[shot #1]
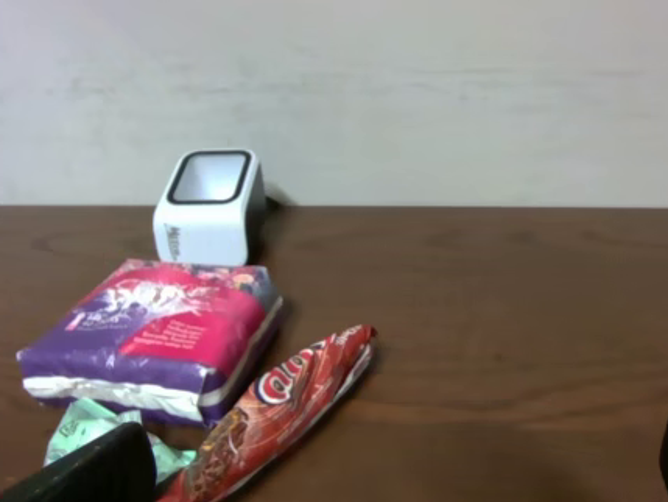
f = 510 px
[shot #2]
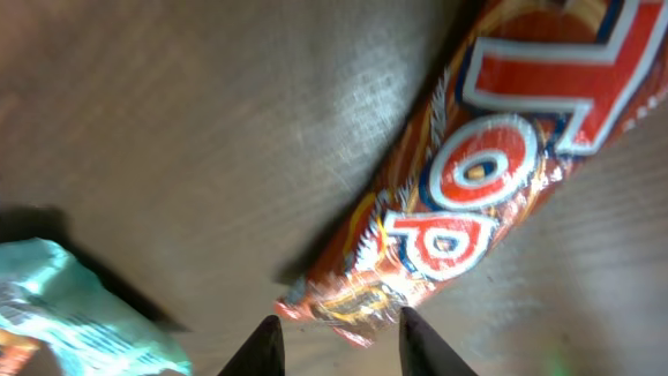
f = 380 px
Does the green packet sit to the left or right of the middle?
left
